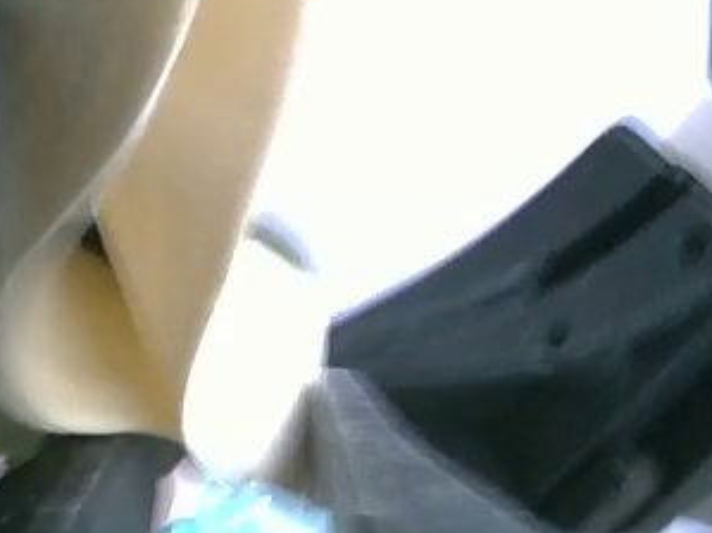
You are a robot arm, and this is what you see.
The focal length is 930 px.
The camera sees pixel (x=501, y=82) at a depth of eighty-one centimetres.
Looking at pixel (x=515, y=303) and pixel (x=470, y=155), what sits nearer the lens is pixel (x=515, y=303).
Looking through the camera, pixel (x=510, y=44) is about eighty centimetres away.
